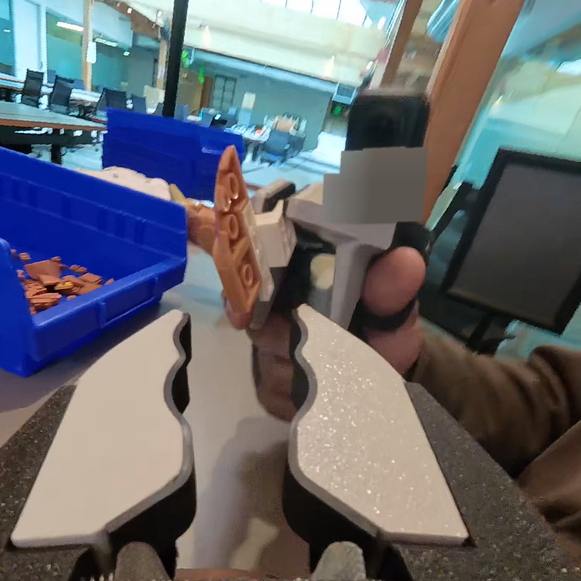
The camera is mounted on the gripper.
distance camera the spot at pixel (577, 109)
Use a full sentence. The camera is separated from the spot at pixel (577, 109) by 367.7 cm.
Which is the closer of the two, the spot at pixel (178, 518) or the spot at pixel (554, 383)? Use a full sentence. Looking at the spot at pixel (178, 518) and the spot at pixel (554, 383), the camera sits closer to the spot at pixel (178, 518).
how far the spot at pixel (376, 475) from the spot at pixel (470, 109)
Use a full sentence. Measured point to point, the spot at pixel (376, 475) and the spot at pixel (470, 109) are 184.1 cm apart.
